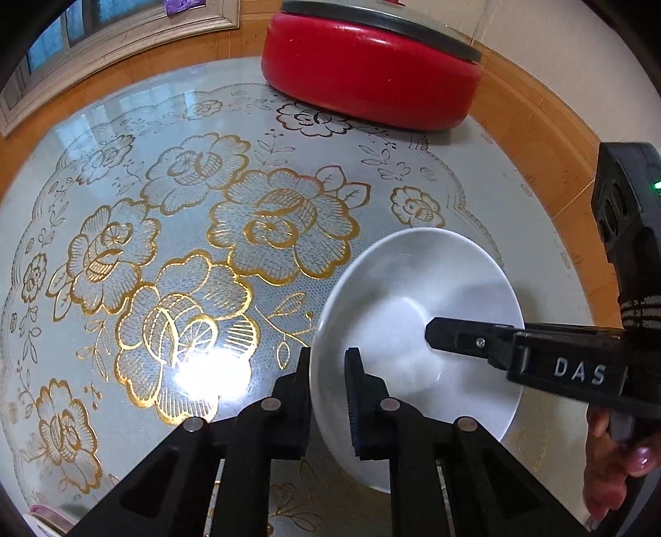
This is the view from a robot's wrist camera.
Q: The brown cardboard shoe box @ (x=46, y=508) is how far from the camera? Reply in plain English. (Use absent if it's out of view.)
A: absent
